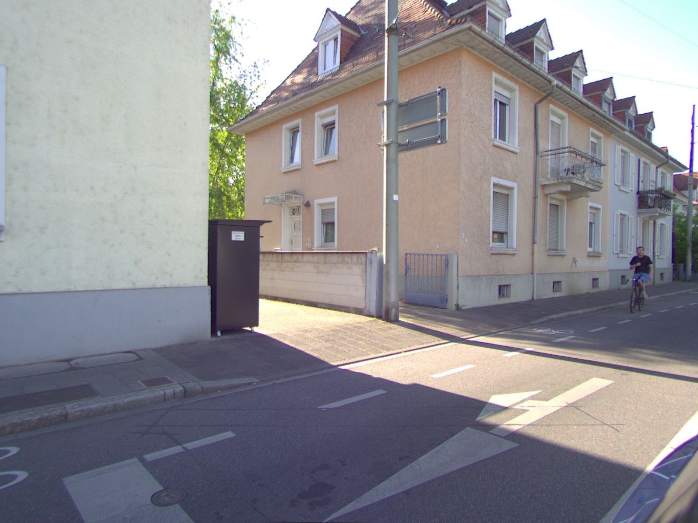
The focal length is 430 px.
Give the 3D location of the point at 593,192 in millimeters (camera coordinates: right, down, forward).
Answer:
(10480, -2872, 19488)

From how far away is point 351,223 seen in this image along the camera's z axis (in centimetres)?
1545

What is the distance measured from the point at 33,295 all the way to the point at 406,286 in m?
9.81

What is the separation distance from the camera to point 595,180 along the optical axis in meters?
16.6

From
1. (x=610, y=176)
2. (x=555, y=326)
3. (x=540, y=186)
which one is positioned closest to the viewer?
(x=555, y=326)

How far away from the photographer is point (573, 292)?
1805 cm

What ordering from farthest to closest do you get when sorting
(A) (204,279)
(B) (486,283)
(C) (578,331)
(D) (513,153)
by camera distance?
(D) (513,153)
(B) (486,283)
(C) (578,331)
(A) (204,279)

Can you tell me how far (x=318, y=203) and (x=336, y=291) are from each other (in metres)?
6.59

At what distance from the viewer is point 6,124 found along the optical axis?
510 centimetres

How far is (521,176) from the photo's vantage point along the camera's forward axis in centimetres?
1483

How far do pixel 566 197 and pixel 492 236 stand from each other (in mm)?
6004

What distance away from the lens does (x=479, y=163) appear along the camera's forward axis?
13057mm

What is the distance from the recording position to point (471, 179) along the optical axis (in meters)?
12.7

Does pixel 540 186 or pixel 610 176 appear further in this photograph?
pixel 610 176

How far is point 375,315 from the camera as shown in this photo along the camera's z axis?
32.3 ft

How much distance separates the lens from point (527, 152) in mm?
15036

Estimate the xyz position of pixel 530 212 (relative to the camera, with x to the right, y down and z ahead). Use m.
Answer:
(6.17, -1.63, 15.34)

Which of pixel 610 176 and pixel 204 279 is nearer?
pixel 204 279

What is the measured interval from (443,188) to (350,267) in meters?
4.08

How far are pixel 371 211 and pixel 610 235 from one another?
1309cm

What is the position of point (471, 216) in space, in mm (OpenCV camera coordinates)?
(3491, -1240, 12751)

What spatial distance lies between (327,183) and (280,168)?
323 cm

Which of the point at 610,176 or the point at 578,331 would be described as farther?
the point at 610,176
